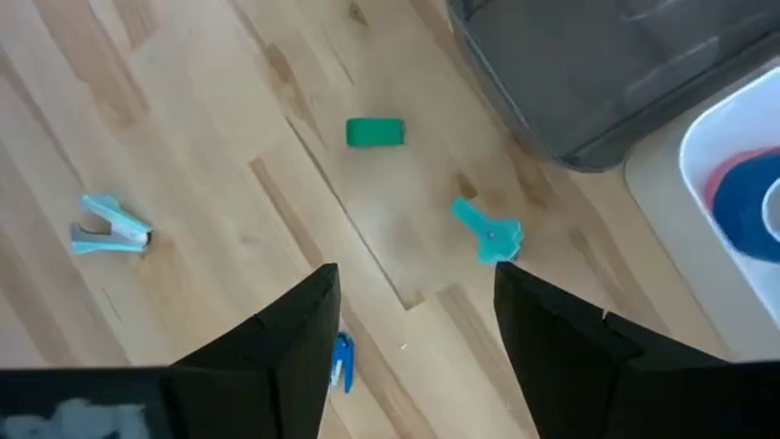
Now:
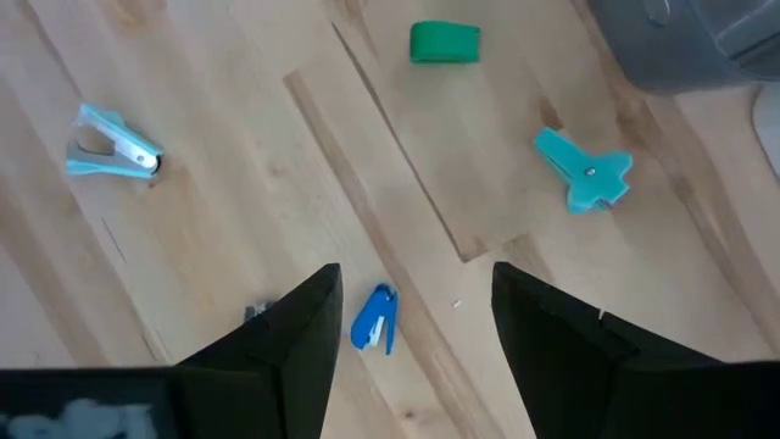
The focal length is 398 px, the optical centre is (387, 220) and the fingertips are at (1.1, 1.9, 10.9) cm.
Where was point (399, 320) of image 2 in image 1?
[357, 362]
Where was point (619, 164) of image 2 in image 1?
[511, 228]
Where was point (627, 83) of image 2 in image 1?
[524, 156]
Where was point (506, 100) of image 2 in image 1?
[430, 174]
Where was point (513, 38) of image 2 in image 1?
[432, 124]
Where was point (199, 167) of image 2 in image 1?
[183, 240]
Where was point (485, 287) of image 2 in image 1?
[426, 330]
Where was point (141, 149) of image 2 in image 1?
[134, 227]
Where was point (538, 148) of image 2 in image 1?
[453, 214]
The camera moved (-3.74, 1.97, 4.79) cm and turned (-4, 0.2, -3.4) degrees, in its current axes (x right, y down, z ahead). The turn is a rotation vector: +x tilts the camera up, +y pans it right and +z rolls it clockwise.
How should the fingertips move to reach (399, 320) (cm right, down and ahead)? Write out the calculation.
In image 1: (357, 362)
Lens distortion: small
Without the rotation = (357, 362) rotated by (4, -0.2, 3.4) degrees = (349, 329)
Parallax in x = 349 - 399 = -50 px
Pixels from centre = 349 - 387 = -38 px
Depth = (focal length × move right - pixels from centre × move ahead) / parallax = (398 × (-3.74) - (-38) × 4.79) / (-50) = (-1488.52 - (-182.02)) / (-50) = -1306.5 / (-50) = 26.1 cm
Right of the camera = (x - centre x) × depth / focal length = (399 - 387) × 26.1 / 398 = 0.8 cm
Down from the camera = (y - centre y) × depth / focal length = (320 - 220) × 26.1 / 398 = 6.6 cm
Offset = (right, down, depth) - fingertips = (0.8, 6.6, 26.1) - (1.1, 1.9, 10.9) = (-0.3, 4.7, 15.2) cm
Is that point where the fingertips would close? no
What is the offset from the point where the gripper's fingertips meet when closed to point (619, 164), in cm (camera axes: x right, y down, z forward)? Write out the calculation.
In image 1: (511, 228)
Lens distortion: small
Without the rotation = (511, 228) rotated by (4, -0.2, 3.4) degrees = (510, 208)
Parallax in x = 510 - 619 = -109 px
Pixels from centre = 510 - 387 = 123 px
Depth = (focal length × move right - pixels from centre × move ahead) / parallax = (398 × (-3.74) - 123 × 4.79) / (-109) = (-1488.52 - 589.17) / (-109) = -2077.69 / (-109) = 19.1 cm
Right of the camera ≈ 11.3 cm
Down from the camera ≈ -2.7 cm
Offset = (right, down, depth) - fingertips = (11.3, -2.7, 19.1) - (1.1, 1.9, 10.9) = (10.2, -4.6, 8.2) cm
Is that point where the fingertips would close? no
